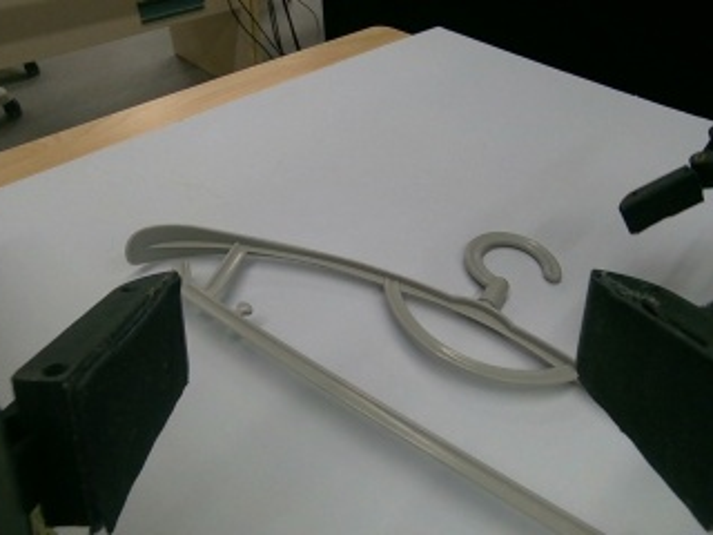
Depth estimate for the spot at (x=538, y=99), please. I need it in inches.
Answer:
20.3 inches
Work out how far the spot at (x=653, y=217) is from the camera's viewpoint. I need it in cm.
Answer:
28.7 centimetres
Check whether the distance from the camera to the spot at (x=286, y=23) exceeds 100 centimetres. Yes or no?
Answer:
Yes
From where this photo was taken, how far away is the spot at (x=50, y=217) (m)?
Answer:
0.348 metres
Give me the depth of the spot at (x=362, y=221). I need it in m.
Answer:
0.362 metres
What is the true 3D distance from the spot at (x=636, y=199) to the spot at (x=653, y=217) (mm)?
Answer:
16 millimetres
